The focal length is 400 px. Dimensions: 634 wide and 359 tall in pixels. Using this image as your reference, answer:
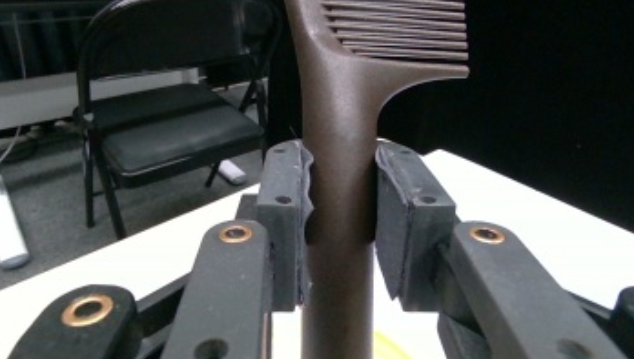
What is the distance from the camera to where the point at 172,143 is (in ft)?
3.01

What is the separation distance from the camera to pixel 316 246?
4.00 inches

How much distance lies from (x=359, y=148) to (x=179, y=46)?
0.81 meters

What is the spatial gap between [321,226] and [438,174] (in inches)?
15.12

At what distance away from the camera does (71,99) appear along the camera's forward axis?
1.34m

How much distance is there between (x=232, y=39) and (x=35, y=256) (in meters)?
0.88

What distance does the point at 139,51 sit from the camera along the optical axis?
2.468 ft

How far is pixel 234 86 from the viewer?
2338mm

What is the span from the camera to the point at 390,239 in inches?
3.60

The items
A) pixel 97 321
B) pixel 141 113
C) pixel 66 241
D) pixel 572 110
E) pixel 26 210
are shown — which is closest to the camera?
pixel 97 321

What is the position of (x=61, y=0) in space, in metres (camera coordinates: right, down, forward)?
(-0.503, -0.351, 0.761)

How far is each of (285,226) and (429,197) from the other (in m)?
0.03

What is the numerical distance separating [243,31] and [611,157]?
80.1 centimetres

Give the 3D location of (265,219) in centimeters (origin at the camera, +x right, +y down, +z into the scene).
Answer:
(-1.0, 0.8, 7.9)

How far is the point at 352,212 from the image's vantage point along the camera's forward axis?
101 mm

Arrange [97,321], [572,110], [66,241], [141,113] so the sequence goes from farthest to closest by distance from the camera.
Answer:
[66,241], [141,113], [572,110], [97,321]

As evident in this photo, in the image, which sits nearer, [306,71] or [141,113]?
[306,71]

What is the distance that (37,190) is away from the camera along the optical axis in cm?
141.3

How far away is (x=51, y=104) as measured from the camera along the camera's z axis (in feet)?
4.30

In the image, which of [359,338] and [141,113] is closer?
[359,338]

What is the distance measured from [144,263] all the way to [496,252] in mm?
320

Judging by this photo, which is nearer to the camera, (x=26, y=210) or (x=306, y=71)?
(x=306, y=71)

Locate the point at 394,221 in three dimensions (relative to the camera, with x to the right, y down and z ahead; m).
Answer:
(0.017, 0.009, 0.088)
